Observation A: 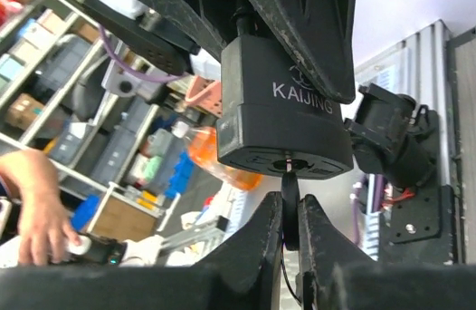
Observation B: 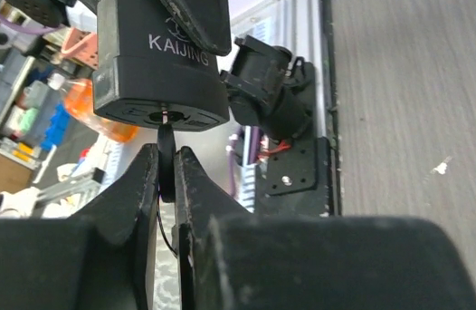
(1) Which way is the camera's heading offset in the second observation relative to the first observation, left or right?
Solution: right
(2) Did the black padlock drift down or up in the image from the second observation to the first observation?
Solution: down
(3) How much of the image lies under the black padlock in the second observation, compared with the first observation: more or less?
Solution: more
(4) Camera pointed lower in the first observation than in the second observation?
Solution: no
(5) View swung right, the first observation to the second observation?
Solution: yes
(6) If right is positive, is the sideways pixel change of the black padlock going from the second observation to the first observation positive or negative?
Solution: positive
